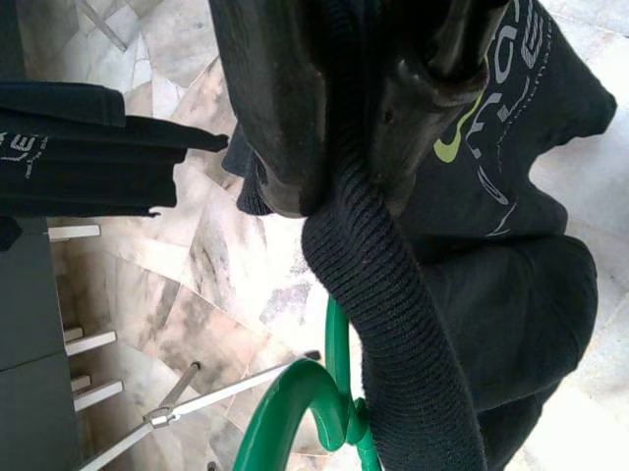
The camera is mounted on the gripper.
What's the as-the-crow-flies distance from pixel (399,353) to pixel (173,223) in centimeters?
117.9

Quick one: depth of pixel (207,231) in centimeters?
109.1

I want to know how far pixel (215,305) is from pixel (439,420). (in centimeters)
106.4

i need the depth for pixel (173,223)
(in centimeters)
117.2

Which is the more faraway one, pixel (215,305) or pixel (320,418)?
pixel (215,305)

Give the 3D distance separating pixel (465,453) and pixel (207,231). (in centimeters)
105.3

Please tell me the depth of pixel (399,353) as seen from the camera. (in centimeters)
8.4

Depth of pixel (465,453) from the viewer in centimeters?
9.8

